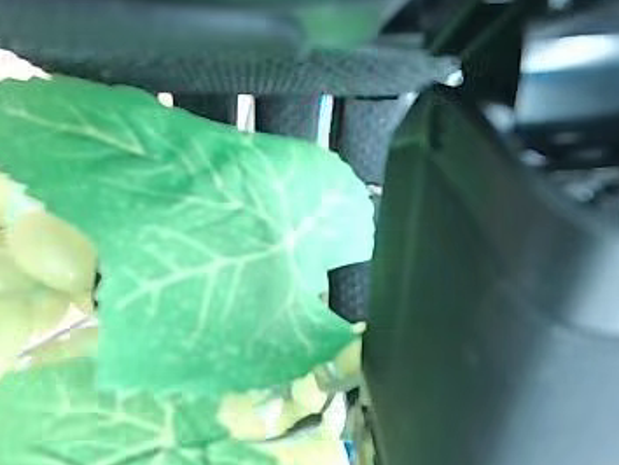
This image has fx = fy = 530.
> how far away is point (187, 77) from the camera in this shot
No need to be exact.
8 centimeters
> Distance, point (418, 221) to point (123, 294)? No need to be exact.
4 centimeters
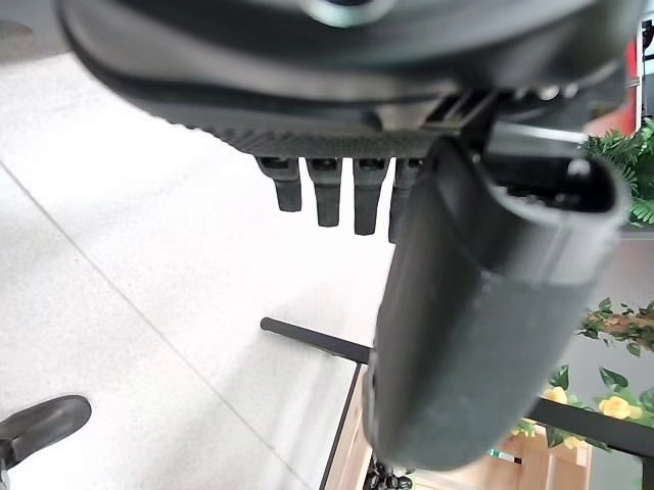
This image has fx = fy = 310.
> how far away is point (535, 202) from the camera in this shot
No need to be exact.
5 centimeters
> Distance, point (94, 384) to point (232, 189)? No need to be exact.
42 centimeters
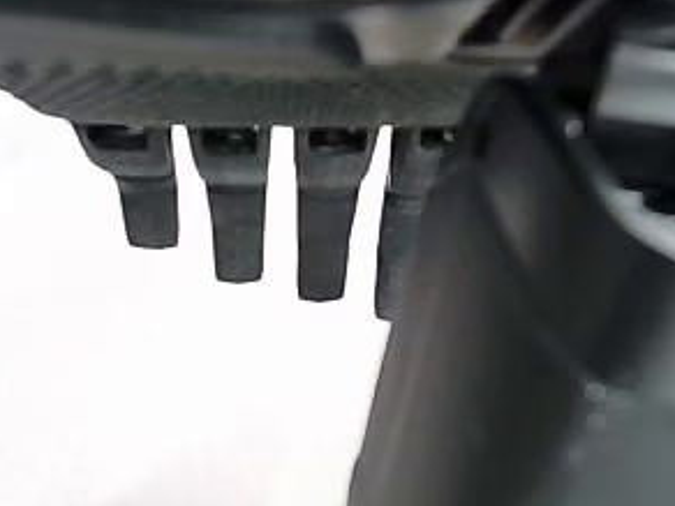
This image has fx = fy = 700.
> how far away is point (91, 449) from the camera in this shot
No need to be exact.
70 centimeters
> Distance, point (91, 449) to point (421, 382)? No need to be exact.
72 centimeters
